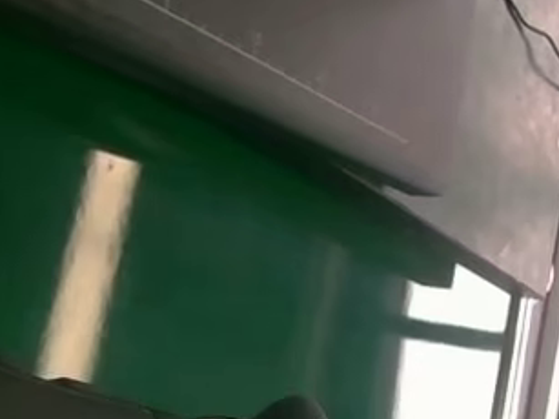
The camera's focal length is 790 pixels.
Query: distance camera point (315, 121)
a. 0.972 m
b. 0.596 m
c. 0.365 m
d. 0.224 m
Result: c
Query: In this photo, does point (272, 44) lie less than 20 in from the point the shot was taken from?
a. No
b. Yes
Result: b
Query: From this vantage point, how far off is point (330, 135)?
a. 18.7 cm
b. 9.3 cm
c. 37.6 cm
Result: c
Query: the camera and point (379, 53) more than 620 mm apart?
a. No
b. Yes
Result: a
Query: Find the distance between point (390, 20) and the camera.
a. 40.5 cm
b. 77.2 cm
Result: a
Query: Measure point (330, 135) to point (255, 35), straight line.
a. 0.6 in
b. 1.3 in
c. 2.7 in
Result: c
